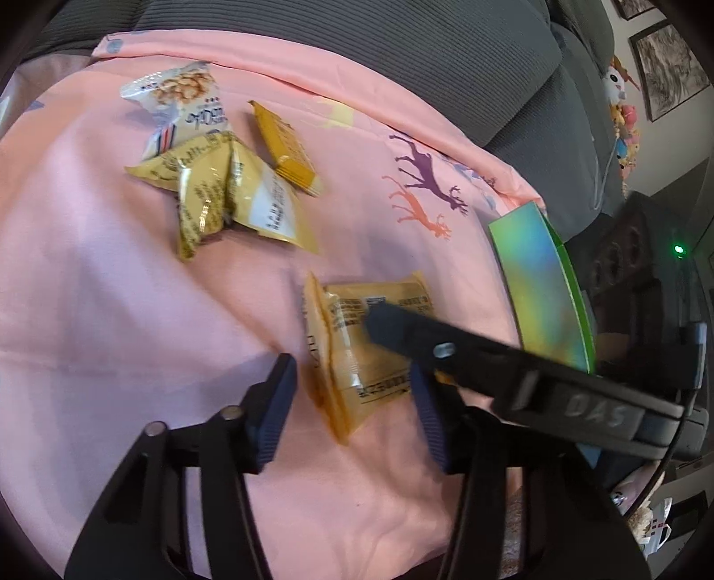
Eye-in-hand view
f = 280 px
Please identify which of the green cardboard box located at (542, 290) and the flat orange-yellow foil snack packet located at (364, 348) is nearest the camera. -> flat orange-yellow foil snack packet
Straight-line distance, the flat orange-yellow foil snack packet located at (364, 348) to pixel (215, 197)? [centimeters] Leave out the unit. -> 9.7
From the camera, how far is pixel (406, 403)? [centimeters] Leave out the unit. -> 14.9
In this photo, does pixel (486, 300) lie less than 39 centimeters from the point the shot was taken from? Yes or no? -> Yes.
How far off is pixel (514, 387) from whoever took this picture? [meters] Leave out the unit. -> 0.066
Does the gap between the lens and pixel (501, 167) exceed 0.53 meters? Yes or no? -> No.
